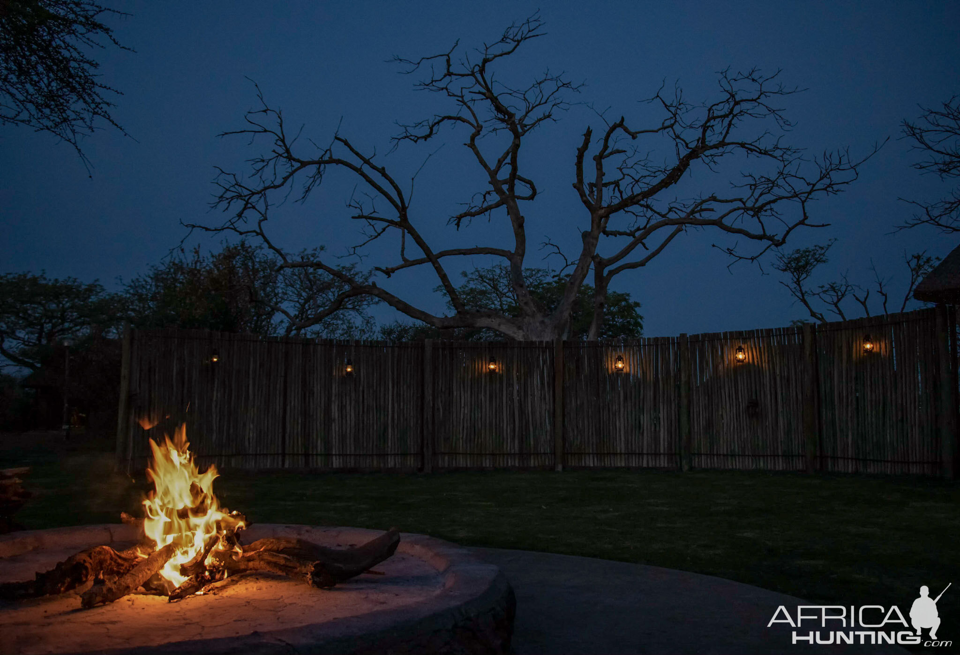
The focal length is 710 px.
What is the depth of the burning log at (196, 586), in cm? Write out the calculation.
Edges: (168, 596), (224, 569)
Actual size: about 27.4 cm
Apparent size = sqrt((224 - 168)^2 + (596 - 569)^2) = 62 px
Distance = focal length * actual size / apparent size = 710 * 27.4 / 62 = 313.8 cm
